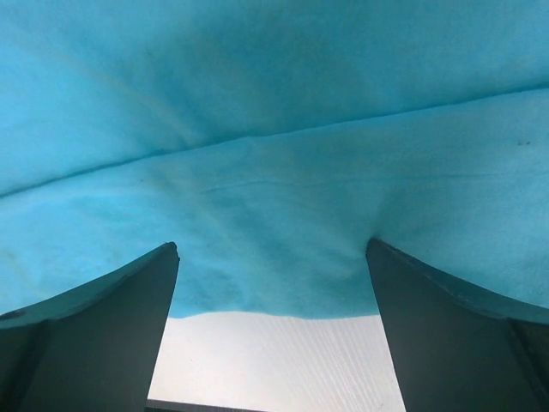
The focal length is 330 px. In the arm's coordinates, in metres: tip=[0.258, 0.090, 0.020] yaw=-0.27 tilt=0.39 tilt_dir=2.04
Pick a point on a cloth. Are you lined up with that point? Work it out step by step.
Cloth: pixel (275, 172)
Spot straight below the gripper: (283, 224)
Gap right in the picture ~ -0.003 m
Gap up in the picture ~ 0.027 m
Picture right, in the arm's axes = (cos(yaw), sin(yaw)) = (cos(-0.27), sin(-0.27)) = (0.964, -0.267)
Picture up, in the arm's axes = (-sin(yaw), cos(yaw)) = (0.267, 0.964)
Move = gap right * picture right + gap up * picture up = -0.003 * (0.964, -0.267) + 0.027 * (0.267, 0.964) = (0.004, 0.027) m
Goal = tip + move = (0.258, 0.090) + (0.004, 0.027) = (0.262, 0.117) m
Length of the move = sqrt(0.004**2 + 0.027**2) = 0.027 m
Lined up (within 0.02 m)? 0.027 >= 0.02, so no
